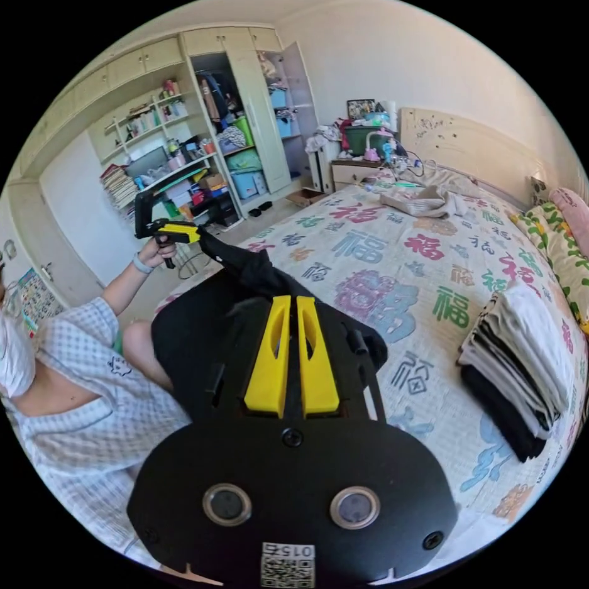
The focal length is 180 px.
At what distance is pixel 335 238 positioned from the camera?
537mm

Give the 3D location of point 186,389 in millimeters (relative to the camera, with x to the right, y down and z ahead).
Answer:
(-238, 206, 311)

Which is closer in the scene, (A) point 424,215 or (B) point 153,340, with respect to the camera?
(B) point 153,340

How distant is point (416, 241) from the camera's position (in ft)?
1.52

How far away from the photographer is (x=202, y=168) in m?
1.47

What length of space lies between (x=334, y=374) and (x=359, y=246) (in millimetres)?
494

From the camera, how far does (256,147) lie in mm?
1620

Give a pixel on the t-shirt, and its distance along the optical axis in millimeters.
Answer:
(200, 335), 385 millimeters

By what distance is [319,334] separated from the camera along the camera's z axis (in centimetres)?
8.6

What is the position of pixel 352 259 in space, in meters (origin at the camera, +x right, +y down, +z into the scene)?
(0.155, -0.093, 0.456)

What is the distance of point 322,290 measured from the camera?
404mm

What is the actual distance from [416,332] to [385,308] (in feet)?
0.26

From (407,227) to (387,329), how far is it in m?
0.42

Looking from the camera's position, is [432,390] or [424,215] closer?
[432,390]

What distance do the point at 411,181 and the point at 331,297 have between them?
1143 mm

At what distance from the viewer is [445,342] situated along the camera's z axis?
0.837 feet

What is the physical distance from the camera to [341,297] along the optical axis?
37.8cm

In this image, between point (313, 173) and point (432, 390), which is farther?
point (313, 173)

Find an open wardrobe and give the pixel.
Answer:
(244, 122)
